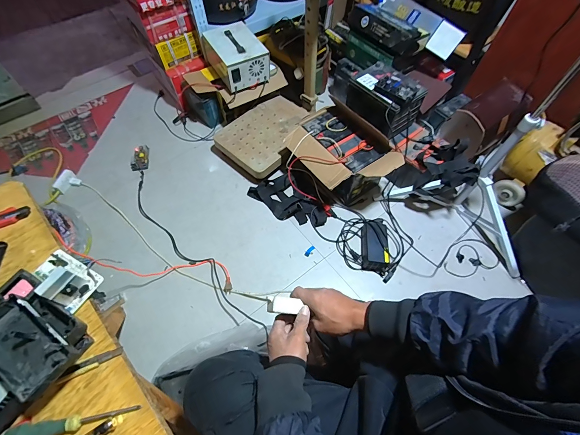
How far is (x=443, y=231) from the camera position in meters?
1.104

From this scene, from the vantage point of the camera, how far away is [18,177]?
1.241 metres

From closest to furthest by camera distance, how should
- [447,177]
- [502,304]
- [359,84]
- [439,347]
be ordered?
[502,304] < [439,347] < [447,177] < [359,84]

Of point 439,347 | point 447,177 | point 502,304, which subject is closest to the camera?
point 502,304

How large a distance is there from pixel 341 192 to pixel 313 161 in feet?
0.587

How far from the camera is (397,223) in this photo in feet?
3.662

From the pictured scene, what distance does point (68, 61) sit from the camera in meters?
2.031

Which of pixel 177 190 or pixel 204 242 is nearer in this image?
pixel 204 242

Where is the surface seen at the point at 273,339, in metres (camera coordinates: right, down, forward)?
(-0.030, 0.218, 0.512)

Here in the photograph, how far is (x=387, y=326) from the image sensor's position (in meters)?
0.452

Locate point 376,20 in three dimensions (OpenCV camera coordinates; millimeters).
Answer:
(337, -772, 1122)

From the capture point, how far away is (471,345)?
0.357m

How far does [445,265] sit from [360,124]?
602mm

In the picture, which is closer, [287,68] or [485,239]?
[485,239]

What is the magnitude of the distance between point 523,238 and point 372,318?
0.774 meters

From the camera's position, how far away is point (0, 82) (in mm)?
1302

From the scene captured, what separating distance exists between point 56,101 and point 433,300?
1908 mm

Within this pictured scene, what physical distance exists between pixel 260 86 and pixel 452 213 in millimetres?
972

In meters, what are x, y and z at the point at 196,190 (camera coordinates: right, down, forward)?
(-0.393, -0.115, 1.199)

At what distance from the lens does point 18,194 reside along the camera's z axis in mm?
543

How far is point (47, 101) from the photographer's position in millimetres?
1463

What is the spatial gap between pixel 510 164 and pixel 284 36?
1.076 meters

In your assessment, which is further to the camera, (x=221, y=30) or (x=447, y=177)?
(x=221, y=30)
